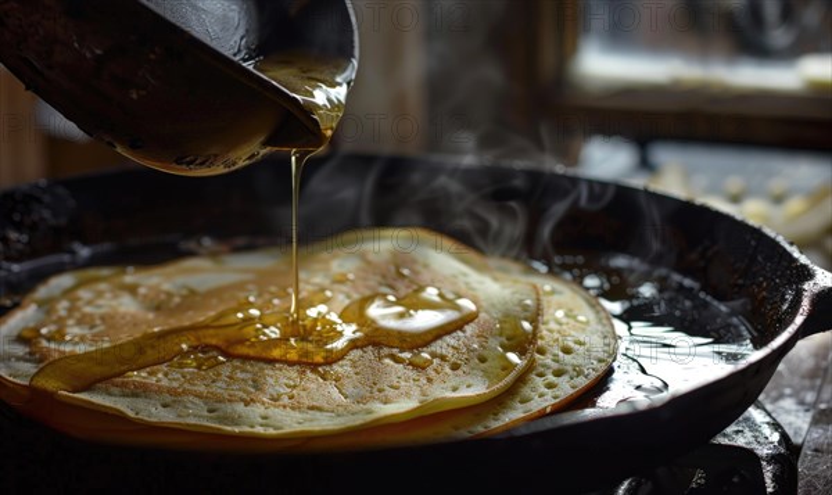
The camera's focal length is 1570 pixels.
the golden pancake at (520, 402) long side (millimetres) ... 180
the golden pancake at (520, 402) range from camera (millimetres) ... 487
